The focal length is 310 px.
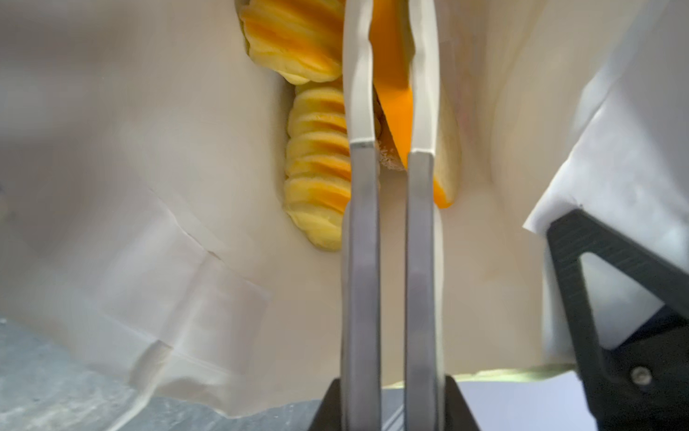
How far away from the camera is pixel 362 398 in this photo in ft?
0.23

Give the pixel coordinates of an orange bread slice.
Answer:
[393,64]

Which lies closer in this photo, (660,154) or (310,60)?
(660,154)

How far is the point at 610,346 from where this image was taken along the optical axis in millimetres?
114

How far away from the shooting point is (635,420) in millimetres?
107

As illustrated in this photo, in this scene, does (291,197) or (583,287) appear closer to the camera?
(583,287)

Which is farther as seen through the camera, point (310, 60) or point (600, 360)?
point (310, 60)

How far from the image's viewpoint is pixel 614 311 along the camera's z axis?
110 mm

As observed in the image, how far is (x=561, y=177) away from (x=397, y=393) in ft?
1.37

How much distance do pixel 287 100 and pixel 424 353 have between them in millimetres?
192

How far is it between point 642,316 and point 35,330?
0.817 ft

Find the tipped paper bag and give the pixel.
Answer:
(127, 160)

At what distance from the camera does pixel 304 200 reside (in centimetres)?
18.6

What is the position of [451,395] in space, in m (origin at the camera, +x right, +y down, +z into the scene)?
(0.025, 0.039, 0.070)

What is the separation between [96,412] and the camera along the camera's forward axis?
17.4cm

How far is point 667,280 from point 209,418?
266mm

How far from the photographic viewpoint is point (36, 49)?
0.14m

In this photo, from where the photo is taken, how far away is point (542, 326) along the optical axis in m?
0.13

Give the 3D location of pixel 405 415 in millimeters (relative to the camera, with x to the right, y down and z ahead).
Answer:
(14, 41, 68)
